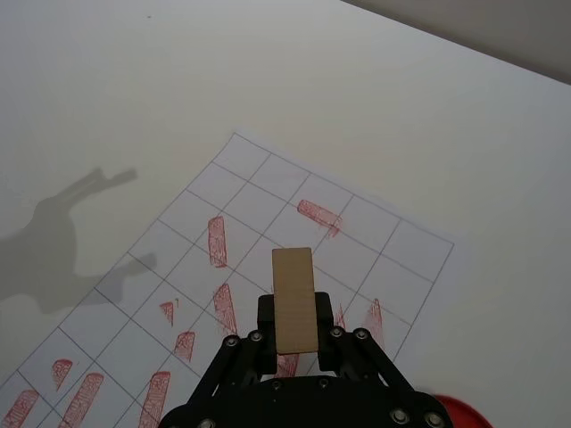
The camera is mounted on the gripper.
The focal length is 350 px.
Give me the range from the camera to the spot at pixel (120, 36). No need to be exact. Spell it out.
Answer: Thirty-seven centimetres.
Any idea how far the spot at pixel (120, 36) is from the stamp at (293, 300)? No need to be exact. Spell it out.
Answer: Thirty-six centimetres.
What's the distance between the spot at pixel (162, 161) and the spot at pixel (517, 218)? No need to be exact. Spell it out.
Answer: Twenty-seven centimetres.
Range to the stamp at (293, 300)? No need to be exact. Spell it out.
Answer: Fifteen centimetres.
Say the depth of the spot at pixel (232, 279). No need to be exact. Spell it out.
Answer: Twenty-four centimetres.
